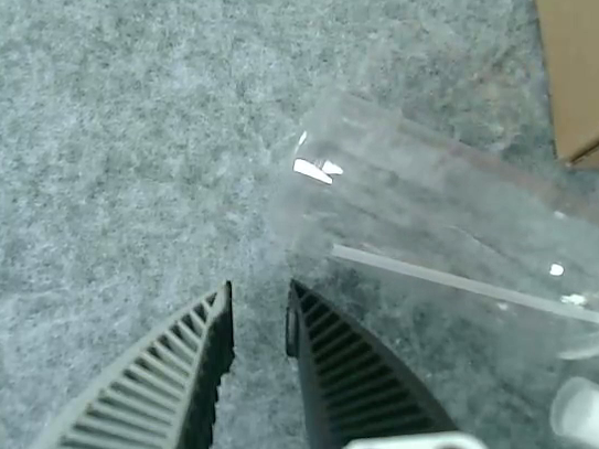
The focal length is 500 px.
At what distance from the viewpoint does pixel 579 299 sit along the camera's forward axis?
15.5cm

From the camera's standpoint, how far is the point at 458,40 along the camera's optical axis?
198 mm

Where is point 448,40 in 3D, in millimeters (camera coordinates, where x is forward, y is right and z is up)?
(198, 58, 71)

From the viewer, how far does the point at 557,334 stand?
0.156 m

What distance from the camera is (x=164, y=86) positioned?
194 mm

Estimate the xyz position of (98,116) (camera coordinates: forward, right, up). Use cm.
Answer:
(19.1, -7.7, 4.1)

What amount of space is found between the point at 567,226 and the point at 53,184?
179 mm

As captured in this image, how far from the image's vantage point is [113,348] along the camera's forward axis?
0.164 meters

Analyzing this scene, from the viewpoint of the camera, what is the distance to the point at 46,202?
18.0cm

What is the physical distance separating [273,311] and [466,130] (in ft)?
0.311

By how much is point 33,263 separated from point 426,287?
0.136 metres

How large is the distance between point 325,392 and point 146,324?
0.090 m

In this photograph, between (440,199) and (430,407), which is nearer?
(430,407)

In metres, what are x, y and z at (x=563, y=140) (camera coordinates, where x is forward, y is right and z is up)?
(0.169, 0.087, 0.028)

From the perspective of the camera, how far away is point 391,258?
0.168m

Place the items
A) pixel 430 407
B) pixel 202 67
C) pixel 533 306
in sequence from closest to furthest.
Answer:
pixel 430 407 < pixel 533 306 < pixel 202 67

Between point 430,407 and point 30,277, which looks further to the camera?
point 30,277

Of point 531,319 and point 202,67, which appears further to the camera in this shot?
point 202,67

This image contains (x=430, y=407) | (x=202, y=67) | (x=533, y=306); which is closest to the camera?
(x=430, y=407)

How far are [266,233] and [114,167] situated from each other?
63mm

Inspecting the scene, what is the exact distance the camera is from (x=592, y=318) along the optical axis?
15.4 centimetres

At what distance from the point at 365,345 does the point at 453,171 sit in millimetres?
86

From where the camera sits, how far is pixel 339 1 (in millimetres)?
205
